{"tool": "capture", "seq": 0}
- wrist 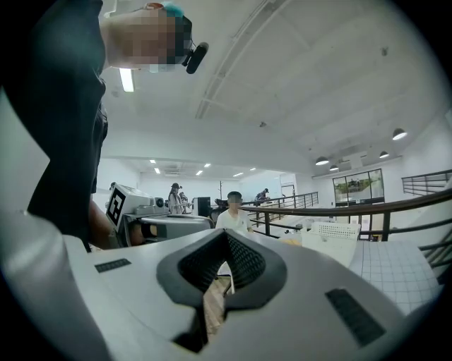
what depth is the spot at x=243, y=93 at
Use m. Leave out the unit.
2.15

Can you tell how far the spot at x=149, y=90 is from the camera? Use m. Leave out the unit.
1.63

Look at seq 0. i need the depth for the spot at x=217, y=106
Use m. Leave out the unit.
2.52

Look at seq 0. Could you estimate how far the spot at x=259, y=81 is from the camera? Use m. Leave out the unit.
1.81

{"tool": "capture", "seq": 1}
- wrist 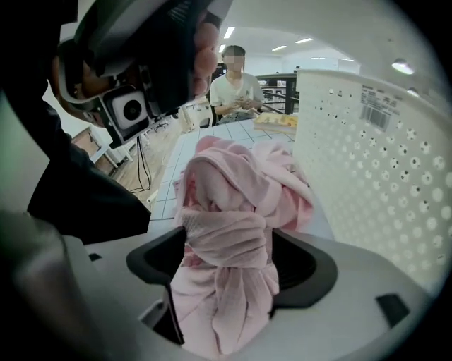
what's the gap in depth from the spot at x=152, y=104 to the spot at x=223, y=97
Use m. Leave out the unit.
0.79

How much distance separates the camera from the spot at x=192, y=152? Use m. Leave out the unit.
0.37

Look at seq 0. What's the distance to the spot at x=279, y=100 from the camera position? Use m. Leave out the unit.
2.32

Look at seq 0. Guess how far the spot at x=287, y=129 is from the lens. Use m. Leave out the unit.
3.57

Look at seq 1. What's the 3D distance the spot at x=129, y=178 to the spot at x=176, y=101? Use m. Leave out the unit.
2.61

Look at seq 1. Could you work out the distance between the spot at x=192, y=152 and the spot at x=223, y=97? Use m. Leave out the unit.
0.84

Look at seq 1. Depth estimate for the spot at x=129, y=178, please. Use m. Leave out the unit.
1.75

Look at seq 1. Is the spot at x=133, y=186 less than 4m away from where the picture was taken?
yep

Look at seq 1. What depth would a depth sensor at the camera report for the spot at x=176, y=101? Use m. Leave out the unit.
0.07

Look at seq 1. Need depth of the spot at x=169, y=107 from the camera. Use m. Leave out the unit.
0.07

